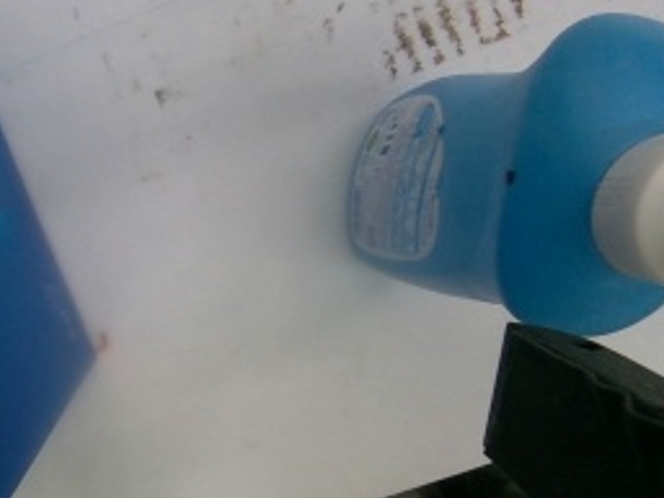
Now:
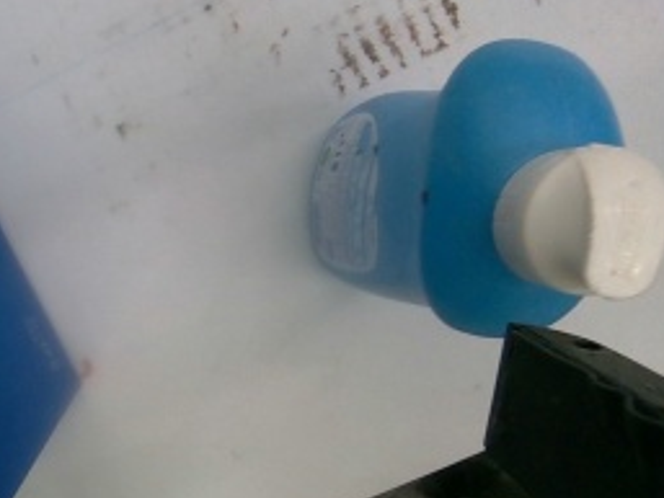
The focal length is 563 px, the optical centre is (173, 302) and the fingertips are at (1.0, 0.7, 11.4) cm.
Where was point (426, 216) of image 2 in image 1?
[509, 199]
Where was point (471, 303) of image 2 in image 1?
[551, 296]
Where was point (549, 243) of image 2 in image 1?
out of view
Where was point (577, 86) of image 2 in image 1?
out of view
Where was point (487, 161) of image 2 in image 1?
[588, 140]
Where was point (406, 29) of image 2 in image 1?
[468, 14]
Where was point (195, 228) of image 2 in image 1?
[227, 205]
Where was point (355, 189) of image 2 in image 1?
[410, 173]
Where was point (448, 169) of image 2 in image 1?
[540, 148]
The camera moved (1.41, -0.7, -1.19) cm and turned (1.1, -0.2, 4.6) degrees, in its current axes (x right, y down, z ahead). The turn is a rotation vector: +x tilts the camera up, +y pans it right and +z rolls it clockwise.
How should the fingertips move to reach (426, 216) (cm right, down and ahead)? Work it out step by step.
Match in image 1: (509, 199)
Lens distortion: small
Corrected for the turn = (509, 199) rotated by (-1.1, 0.2, -4.6) degrees = (501, 183)
Disparity in x = 501 - 426 = 75 px
Pixels from centre = 501 - 173 = 328 px
Depth = (focal length · move right - pixels from centre · move ahead) / disparity = (563 · 1.41 - 328 · (-1.19)) / 75 = (793.83 - (-390.32)) / 75 = 1184.15 / 75 = 15.8 cm
Right of the camera = (x - centre x) · depth / focal length = (426 - 173) · 15.8 / 563 = 7.1 cm
Down from the camera = (y - centre y) · depth / focal length = (216 - 302) · 15.8 / 563 = -2.4 cm
Offset = (right, down, depth) - fingertips = (7.1, -2.4, 15.8) - (1.0, 0.7, 11.4) = (6.1, -3.1, 4.4) cm
Between the fingers? no
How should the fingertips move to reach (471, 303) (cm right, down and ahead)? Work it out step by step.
Match in image 1: (551, 296)
Lens distortion: small
Corrected for the turn = (551, 296) rotated by (-1.1, 0.2, -4.6) degrees = (552, 276)
Disparity in x = 552 - 471 = 81 px
Pixels from centre = 552 - 173 = 379 px
Depth = (focal length · move right - pixels from centre · move ahead) / disparity = (563 · 1.41 - 379 · (-1.19)) / 81 = (793.83 - (-451.01)) / 81 = 1244.84 / 81 = 15.4 cm
Right of the camera = (x - centre x) · depth / focal length = (471 - 173) · 15.4 / 563 = 8.2 cm
Down from the camera = (y - centre y) · depth / focal length = (303 - 302) · 15.4 / 563 = 0.0 cm
Offset = (right, down, depth) - fingertips = (8.2, 0.0, 15.4) - (1.0, 0.7, 11.4) = (7.2, -0.7, 4.0) cm
Between the fingers? no
